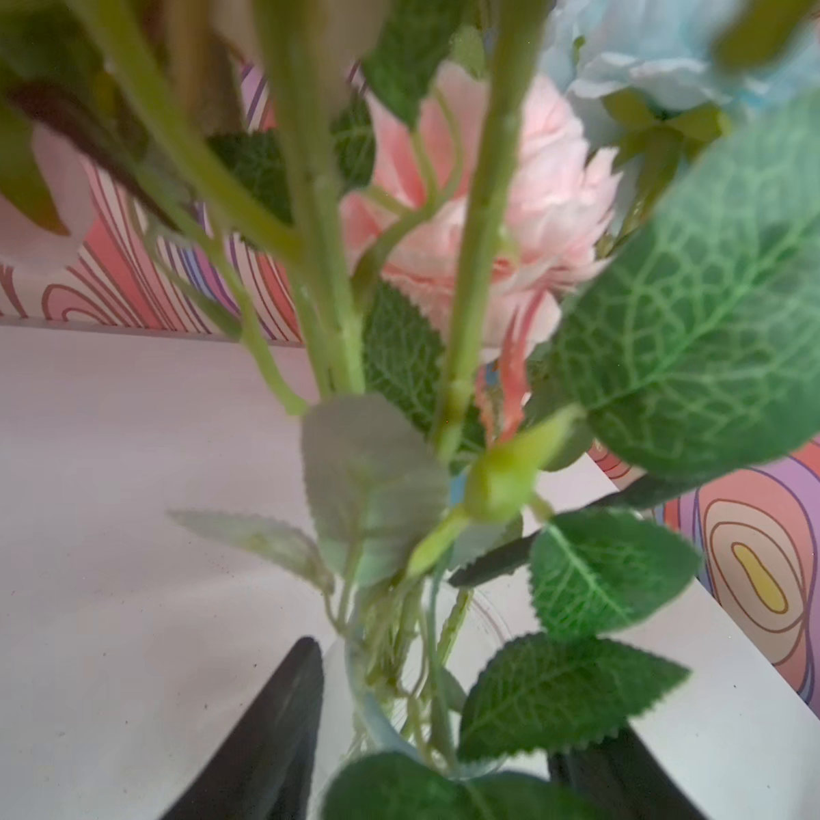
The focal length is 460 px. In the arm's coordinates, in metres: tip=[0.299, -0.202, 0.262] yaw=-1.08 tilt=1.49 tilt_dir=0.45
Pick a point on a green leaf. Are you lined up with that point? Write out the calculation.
Green leaf: pixel (556, 693)
Going straight down, the gripper lands at: (427, 667)
Gap right in the image ≈ 0.009 m
Gap up in the image ≈ -0.015 m
Image right, in the arm's axes = (cos(yaw), sin(yaw)) = (cos(-1.08), sin(-1.08)) = (0.471, -0.882)
Image up, in the arm's axes = (-sin(yaw), cos(yaw)) = (0.882, 0.471)
Move = gap right · image right + gap up · image up = 0.009 · (0.471, -0.882) + (-0.015) · (0.882, 0.471) = (-0.009, -0.015) m
Target = tip + move = (0.299, -0.202) + (-0.009, -0.015) = (0.290, -0.217) m
Distance to move = √((-0.009)² + (-0.015)²) = 0.017 m
Lined up (within 0.02 m)? 0.017 < 0.02, so yes
